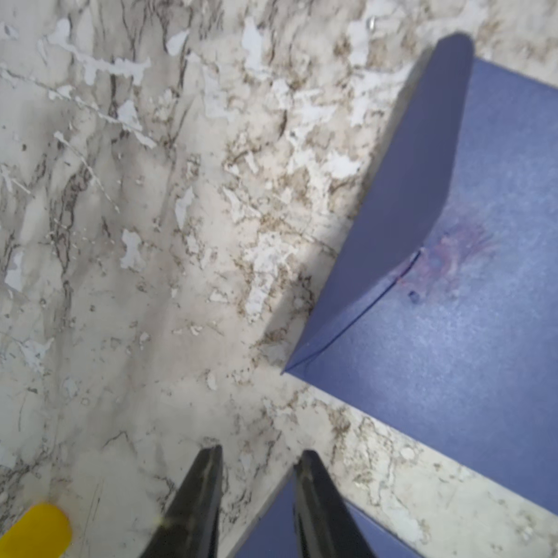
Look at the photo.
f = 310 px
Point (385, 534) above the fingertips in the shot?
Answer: no
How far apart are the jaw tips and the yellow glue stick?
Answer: 12.5 centimeters
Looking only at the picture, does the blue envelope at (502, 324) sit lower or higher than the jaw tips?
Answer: higher
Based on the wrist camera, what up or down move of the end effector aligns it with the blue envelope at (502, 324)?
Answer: 3.3 centimeters up
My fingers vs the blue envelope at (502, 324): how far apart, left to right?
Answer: 7.9 centimeters to the right
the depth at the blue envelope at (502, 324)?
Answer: 10.0 centimeters
